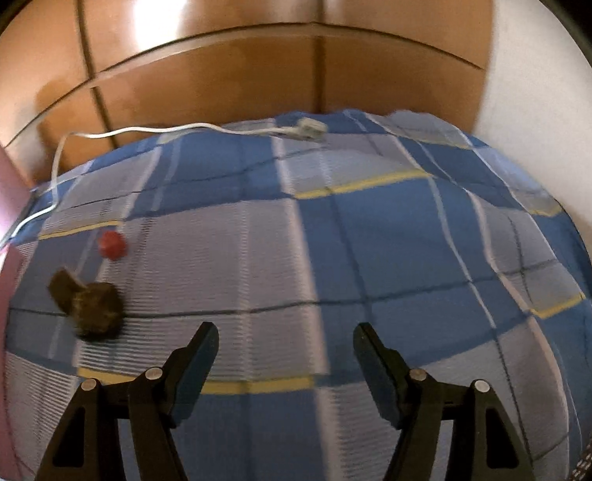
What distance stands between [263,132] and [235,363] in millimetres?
280

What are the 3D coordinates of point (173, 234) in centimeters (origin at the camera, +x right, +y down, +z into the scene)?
(-10.4, -0.7, 18.8)

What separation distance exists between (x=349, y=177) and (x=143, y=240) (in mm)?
195

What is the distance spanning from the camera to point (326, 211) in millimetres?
202

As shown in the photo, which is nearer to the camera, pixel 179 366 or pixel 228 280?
pixel 179 366

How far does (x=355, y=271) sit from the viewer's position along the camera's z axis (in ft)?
0.529

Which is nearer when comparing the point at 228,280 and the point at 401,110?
the point at 228,280

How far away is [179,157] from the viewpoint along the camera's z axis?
27.2 cm

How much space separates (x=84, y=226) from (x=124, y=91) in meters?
0.262

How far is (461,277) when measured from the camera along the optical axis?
15.6 cm

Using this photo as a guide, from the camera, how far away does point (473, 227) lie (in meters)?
0.176

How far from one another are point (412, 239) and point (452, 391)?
0.456 feet

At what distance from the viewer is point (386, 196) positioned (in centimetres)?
20.1

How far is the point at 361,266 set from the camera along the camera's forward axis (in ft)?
0.538

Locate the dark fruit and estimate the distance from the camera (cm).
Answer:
(96, 314), 11.1 cm

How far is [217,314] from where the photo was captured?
5.48 inches

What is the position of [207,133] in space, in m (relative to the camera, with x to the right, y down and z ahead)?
(-0.115, -0.146, 0.285)

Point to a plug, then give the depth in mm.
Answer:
(310, 127), 278 mm

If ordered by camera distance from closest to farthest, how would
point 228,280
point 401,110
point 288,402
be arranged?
1. point 288,402
2. point 228,280
3. point 401,110
